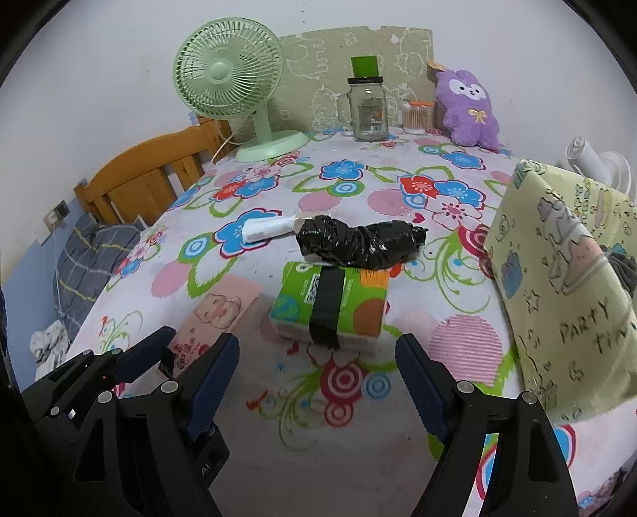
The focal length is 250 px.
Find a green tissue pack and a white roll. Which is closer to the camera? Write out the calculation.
Green tissue pack: at (335, 306), depth ≈ 15.3 cm
White roll: at (264, 228), depth ≈ 24.4 cm
Comparison: 15.3 < 24.4
Answer: green tissue pack
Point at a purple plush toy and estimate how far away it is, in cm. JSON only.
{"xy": [470, 106], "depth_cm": 34.3}
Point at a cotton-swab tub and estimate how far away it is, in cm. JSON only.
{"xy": [416, 118], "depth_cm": 43.3}
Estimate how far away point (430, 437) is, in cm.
10.4
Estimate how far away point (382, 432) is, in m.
0.114
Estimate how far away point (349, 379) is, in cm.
14.1
